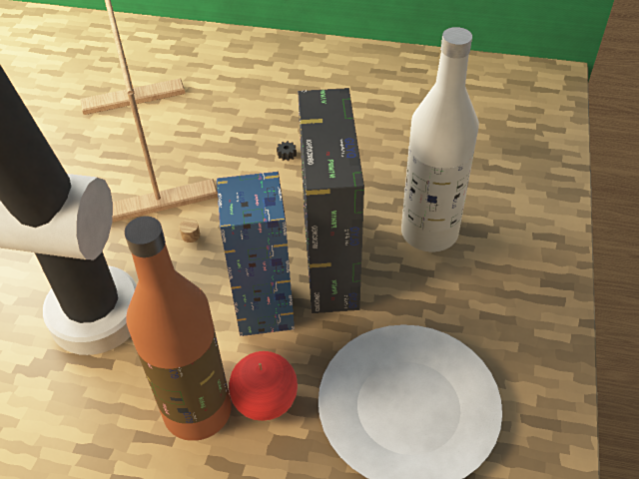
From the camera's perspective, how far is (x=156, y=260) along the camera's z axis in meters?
0.61

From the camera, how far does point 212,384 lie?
743 millimetres

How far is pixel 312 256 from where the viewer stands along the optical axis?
825 mm

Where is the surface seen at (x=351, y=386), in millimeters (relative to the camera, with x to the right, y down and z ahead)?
(36, 164, 834)

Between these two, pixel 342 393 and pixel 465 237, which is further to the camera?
pixel 465 237

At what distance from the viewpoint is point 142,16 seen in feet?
4.37

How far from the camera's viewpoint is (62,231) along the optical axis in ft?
2.38

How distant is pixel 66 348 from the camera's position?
87.2 cm

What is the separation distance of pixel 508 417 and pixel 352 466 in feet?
0.60

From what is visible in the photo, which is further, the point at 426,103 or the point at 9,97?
the point at 426,103

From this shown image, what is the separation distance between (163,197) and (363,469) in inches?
18.53

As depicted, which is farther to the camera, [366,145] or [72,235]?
[366,145]

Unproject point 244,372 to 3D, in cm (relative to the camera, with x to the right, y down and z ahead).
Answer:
(-7.9, 14.0, 78.2)

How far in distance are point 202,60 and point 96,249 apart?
56.4cm

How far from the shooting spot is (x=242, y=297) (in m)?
0.83

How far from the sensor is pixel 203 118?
1149 mm

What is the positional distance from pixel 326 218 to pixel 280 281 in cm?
9.5

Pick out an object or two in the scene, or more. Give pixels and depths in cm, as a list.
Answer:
- bottle (440,152): 83.6 cm
- box (257,251): 77.5 cm
